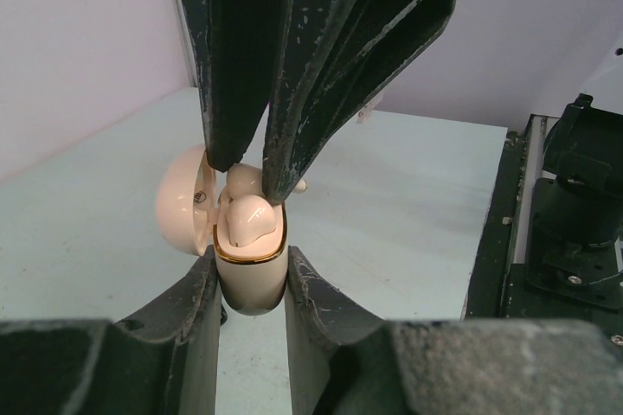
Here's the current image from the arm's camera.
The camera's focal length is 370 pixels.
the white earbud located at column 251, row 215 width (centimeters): 1.4
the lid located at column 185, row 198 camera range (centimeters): 10.2
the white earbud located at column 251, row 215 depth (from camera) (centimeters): 10.9
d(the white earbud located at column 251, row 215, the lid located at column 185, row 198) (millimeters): 20
